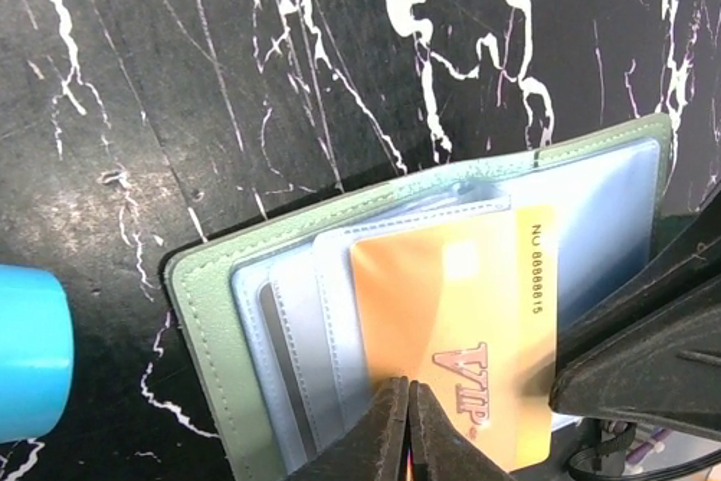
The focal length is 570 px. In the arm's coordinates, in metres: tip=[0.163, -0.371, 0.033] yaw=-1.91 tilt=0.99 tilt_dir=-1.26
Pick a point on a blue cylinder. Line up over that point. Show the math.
Blue cylinder: pixel (16, 313)
Where the gripper would land: (357, 375)
Gap right in the picture ≈ -0.082 m
Gap up in the picture ≈ 0.044 m
Picture right, in the arm's axes = (cos(yaw), sin(yaw)) = (cos(-1.91), sin(-1.91)) = (-0.333, -0.943)
Picture up, in the arm's axes = (-sin(yaw), cos(yaw)) = (0.943, -0.333)
Move = gap right × picture right + gap up × picture up = -0.082 × (-0.333, -0.943) + 0.044 × (0.943, -0.333) = (0.069, 0.063) m
New position = tip + move = (0.163, -0.371) + (0.069, 0.063) = (0.232, -0.308) m
Distance to move = √(0.069² + 0.063²) = 0.093 m
Already lined up (within 0.02 m)? 0.093 ≥ 0.02, so no
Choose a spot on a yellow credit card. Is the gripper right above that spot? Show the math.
Yellow credit card: pixel (455, 295)
Where the gripper would land: (357, 375)
Gap right in the picture ≈ 0.008 m
Gap up in the picture ≈ 0.027 m
Picture right, in the arm's axes = (cos(yaw), sin(yaw)) = (cos(-1.91), sin(-1.91)) = (-0.333, -0.943)
Picture up, in the arm's axes = (-sin(yaw), cos(yaw)) = (0.943, -0.333)
Move = gap right × picture right + gap up × picture up = 0.008 × (-0.333, -0.943) + 0.027 × (0.943, -0.333) = (0.023, -0.017) m
New position = tip + move = (0.163, -0.371) + (0.023, -0.017) = (0.186, -0.388) m
Distance to move = √(0.023² + (-0.017)²) = 0.029 m
Lined up (within 0.02 m)? 0.029 ≥ 0.02, so no
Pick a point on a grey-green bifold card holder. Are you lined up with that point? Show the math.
Grey-green bifold card holder: pixel (595, 192)
Where the gripper would land: (357, 375)
Gap right in the picture ≈ 0.058 m
Gap up in the picture ≈ 0.050 m
Picture right, in the arm's axes = (cos(yaw), sin(yaw)) = (cos(-1.91), sin(-1.91)) = (-0.333, -0.943)
Picture up, in the arm's axes = (-sin(yaw), cos(yaw)) = (0.943, -0.333)
Move = gap right × picture right + gap up × picture up = 0.058 × (-0.333, -0.943) + 0.050 × (0.943, -0.333) = (0.028, -0.071) m
New position = tip + move = (0.163, -0.371) + (0.028, -0.071) = (0.191, -0.442) m
Distance to move = √(0.028² + (-0.071)²) = 0.076 m
Lined up (within 0.02 m)? 0.076 ≥ 0.02, so no
